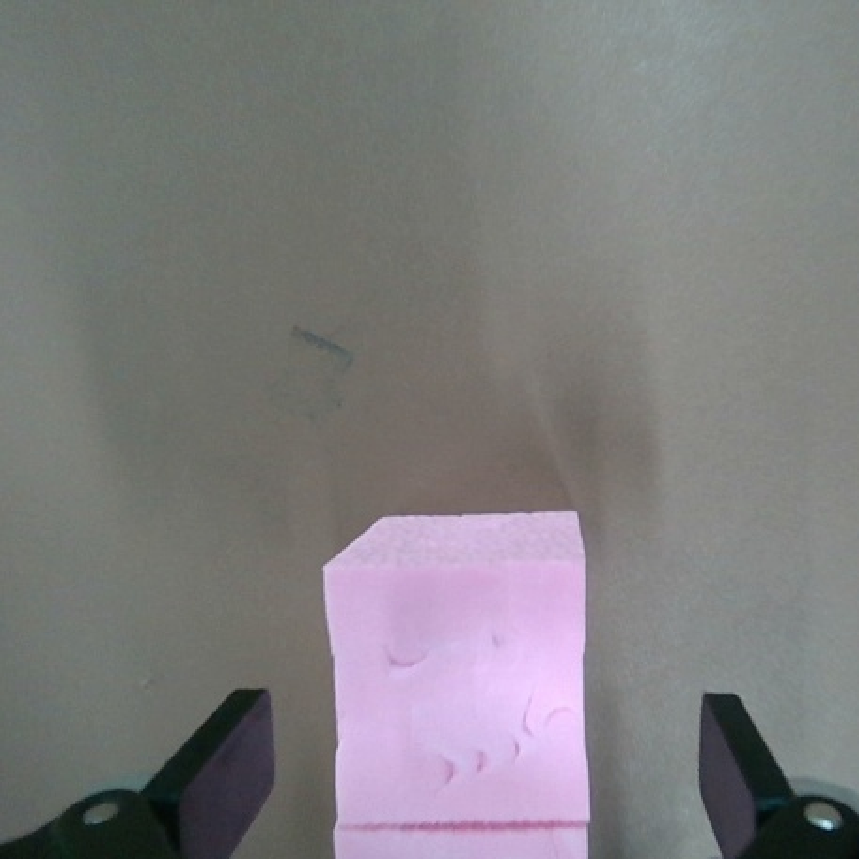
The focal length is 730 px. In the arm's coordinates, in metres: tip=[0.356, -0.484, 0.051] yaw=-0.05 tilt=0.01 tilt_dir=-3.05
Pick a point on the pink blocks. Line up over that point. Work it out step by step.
Pink blocks: at (459, 649)
Spot straight below the gripper: (486, 734)
Offset right in the image ≈ -0.005 m
Offset up in the image ≈ 0.022 m
Image right, in the arm's axes = (cos(yaw), sin(yaw)) = (cos(-0.05), sin(-0.05)) = (0.999, -0.050)
Image up, in the arm's axes = (-sin(yaw), cos(yaw)) = (0.050, 0.999)
Move = offset right × image right + offset up × image up = -0.005 × (0.999, -0.050) + 0.022 × (0.050, 0.999) = (-0.004, 0.022) m
Goal = tip + move = (0.356, -0.484) + (-0.004, 0.022) = (0.352, -0.462) m
Length of the move = √((-0.004)² + 0.022²) = 0.022 m
Already lined up (within 0.02 m)? 0.022 ≥ 0.02, so no
